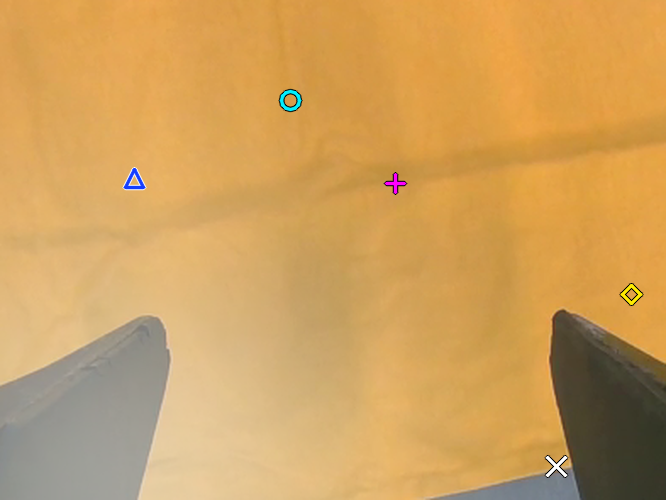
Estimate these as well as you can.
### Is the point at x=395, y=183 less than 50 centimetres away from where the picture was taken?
yes

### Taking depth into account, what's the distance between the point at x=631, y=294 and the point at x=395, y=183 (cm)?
~9.3 centimetres

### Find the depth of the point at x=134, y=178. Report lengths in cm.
~22.1 centimetres

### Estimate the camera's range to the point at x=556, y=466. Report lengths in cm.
~23.1 centimetres

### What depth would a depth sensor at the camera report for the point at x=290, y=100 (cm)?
~22.4 centimetres

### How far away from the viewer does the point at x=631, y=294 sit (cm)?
~23.2 centimetres

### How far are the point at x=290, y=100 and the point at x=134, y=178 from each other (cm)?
~5.8 centimetres

